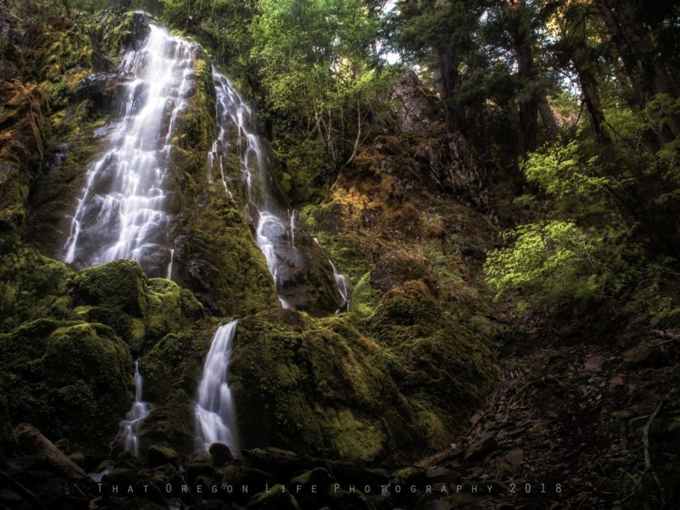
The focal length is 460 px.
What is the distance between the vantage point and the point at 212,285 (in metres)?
11.9

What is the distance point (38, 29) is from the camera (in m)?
21.9

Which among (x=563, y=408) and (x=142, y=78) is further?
(x=142, y=78)

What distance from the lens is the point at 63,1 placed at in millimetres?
23448

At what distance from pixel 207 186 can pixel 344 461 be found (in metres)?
10.8

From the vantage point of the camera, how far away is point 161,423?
24.4 feet

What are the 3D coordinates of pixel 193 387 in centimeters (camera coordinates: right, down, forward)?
(-265, 240, 832)

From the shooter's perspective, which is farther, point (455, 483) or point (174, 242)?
point (174, 242)

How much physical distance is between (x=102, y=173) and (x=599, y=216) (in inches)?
572

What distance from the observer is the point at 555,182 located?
8913mm

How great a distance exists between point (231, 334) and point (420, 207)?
1200 centimetres

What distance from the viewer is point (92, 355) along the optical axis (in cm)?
787

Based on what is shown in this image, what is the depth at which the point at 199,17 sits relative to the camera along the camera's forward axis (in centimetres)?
2773

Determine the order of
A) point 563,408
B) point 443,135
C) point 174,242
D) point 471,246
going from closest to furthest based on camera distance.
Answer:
point 563,408
point 174,242
point 471,246
point 443,135

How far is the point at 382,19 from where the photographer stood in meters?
21.3

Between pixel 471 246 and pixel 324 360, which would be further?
pixel 471 246

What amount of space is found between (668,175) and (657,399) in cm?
453

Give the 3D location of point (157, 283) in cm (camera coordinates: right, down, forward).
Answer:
(-431, 67, 1086)

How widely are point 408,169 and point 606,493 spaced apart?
54.3ft

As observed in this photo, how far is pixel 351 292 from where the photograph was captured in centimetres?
1508

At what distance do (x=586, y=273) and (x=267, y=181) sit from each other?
41.5 feet

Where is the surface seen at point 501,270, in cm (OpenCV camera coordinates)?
(343, 33, 991)

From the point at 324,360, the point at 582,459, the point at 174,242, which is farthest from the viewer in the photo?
the point at 174,242
